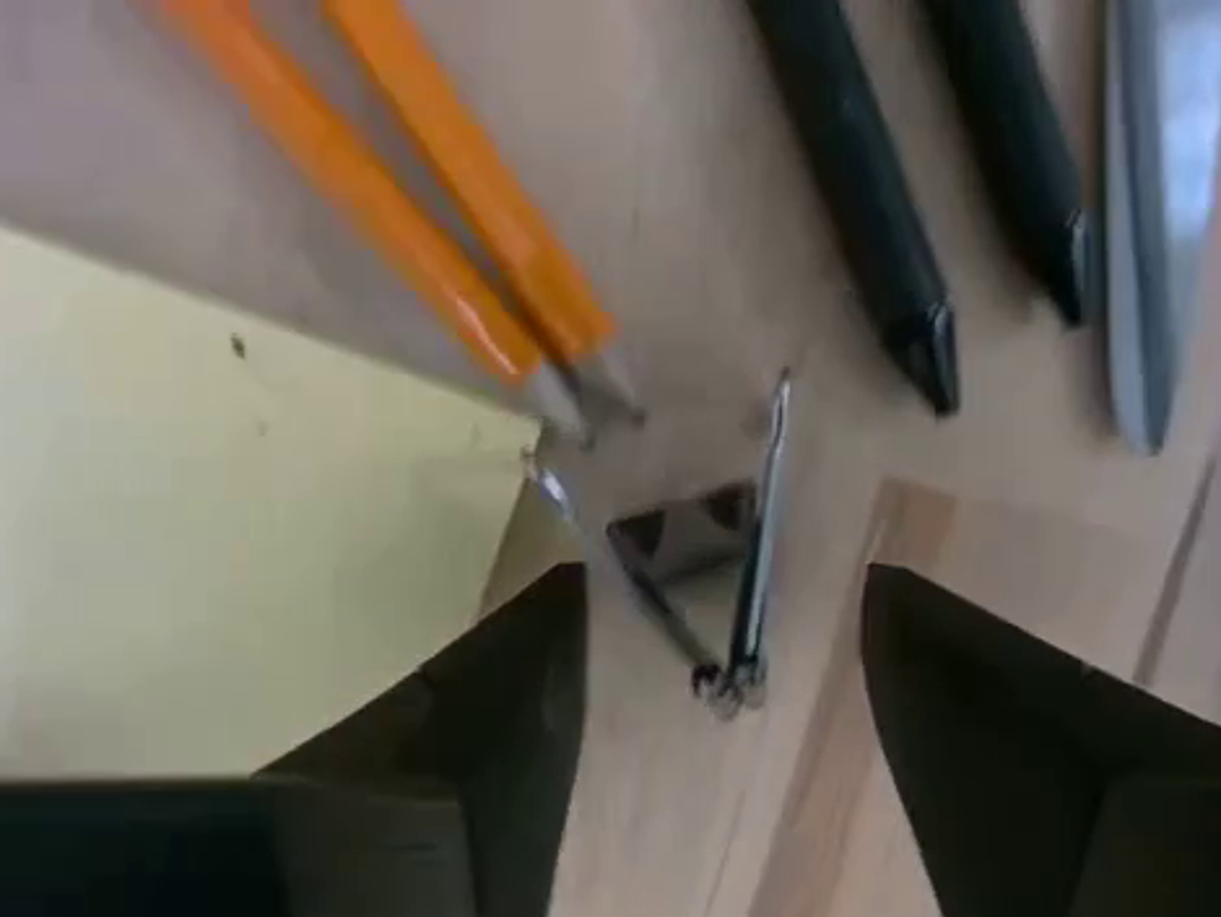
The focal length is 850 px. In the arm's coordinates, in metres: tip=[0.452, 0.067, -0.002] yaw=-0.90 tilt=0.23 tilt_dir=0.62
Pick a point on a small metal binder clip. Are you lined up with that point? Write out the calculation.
Small metal binder clip: at (705, 585)
Going straight down, the gripper lands at: (741, 600)
Offset right in the picture ≈ -0.005 m
Offset up in the picture ≈ 0.002 m
Picture right, in the arm's axes = (cos(yaw), sin(yaw)) = (cos(-0.90), sin(-0.90)) = (0.622, -0.783)
Picture up, in the arm's axes = (-sin(yaw), cos(yaw)) = (0.783, 0.622)
Move = offset right × picture right + offset up × picture up = -0.005 × (0.622, -0.783) + 0.002 × (0.783, 0.622) = (-0.002, 0.005) m
Target = tip + move = (0.452, 0.067) + (-0.002, 0.005) = (0.450, 0.072) m
Length of the move = √((-0.002)² + 0.005²) = 0.005 m
Lined up (within 0.02 m)? 0.005 < 0.02, so yes
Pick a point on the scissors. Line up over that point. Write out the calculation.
Scissors: at (1144, 222)
Going straight down, the gripper lands at: (741, 600)
Offset right in the picture ≈ 0.051 m
Offset up in the picture ≈ 0.049 m
Picture right, in the arm's axes = (cos(yaw), sin(yaw)) = (cos(-0.90), sin(-0.90)) = (0.622, -0.783)
Picture up, in the arm's axes = (-sin(yaw), cos(yaw)) = (0.783, 0.622)
Move = offset right × picture right + offset up × picture up = 0.051 × (0.622, -0.783) + 0.049 × (0.783, 0.622) = (0.070, -0.009) m
Target = tip + move = (0.452, 0.067) + (0.070, -0.009) = (0.522, 0.058) m
Length of the move = √(0.070² + (-0.009)²) = 0.071 m
Lined up already (within 0.02 m)? 0.071 ≥ 0.02, so no
